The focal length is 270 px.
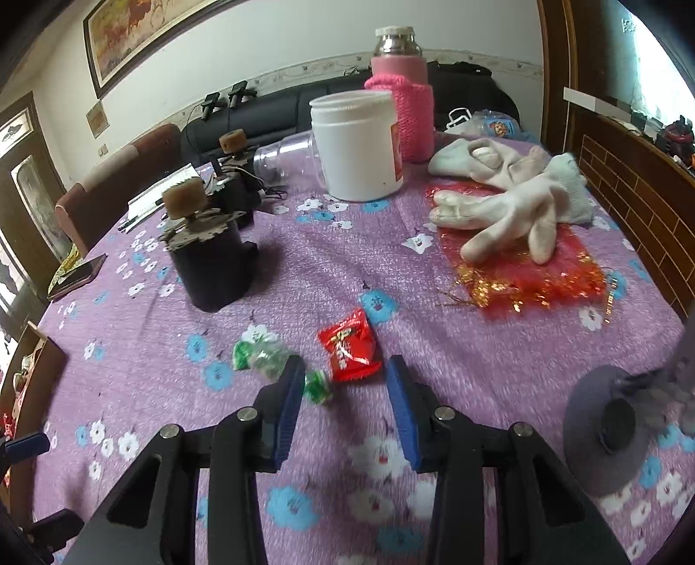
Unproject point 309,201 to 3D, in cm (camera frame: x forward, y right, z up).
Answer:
(27.3, -3.9, 9.7)

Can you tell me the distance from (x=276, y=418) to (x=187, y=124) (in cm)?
180.7

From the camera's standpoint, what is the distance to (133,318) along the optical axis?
20.2cm

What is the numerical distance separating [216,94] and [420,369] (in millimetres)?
1769

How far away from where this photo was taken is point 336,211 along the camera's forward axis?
25.5cm

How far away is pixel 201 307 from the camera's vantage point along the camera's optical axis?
0.615 ft

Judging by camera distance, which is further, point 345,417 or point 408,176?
point 408,176

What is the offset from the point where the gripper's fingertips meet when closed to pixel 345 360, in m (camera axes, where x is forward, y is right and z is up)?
(0.003, -0.002, 0.002)

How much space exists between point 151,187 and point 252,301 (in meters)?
0.569

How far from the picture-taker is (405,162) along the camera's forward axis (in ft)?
0.972

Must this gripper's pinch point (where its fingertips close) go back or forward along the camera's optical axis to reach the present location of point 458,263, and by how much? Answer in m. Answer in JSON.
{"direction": "forward", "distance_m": 0.037}

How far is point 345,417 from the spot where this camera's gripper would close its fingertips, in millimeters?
27

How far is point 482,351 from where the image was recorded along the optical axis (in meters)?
0.129

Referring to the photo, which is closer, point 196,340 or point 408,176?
point 196,340

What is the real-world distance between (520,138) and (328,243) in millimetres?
953

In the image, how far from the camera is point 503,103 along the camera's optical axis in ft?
2.823

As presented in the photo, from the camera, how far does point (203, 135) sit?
3.789ft

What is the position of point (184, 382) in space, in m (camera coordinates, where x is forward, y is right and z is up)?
(0.151, -0.110, -0.062)

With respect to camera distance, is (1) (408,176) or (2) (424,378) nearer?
(2) (424,378)

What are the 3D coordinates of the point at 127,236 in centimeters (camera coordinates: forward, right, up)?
(36.8, -41.1, 10.5)

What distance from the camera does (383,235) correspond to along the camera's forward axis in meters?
0.216

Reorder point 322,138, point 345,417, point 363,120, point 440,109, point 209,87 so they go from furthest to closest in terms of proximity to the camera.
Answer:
point 209,87 → point 440,109 → point 322,138 → point 363,120 → point 345,417

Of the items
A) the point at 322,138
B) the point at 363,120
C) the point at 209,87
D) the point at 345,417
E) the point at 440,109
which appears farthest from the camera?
the point at 209,87

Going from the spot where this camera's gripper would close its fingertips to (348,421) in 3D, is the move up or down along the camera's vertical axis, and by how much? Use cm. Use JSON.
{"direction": "down", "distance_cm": 2.8}

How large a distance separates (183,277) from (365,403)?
0.506ft

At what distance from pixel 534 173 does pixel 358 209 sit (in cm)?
17.1

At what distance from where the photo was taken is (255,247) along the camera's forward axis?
21.4cm
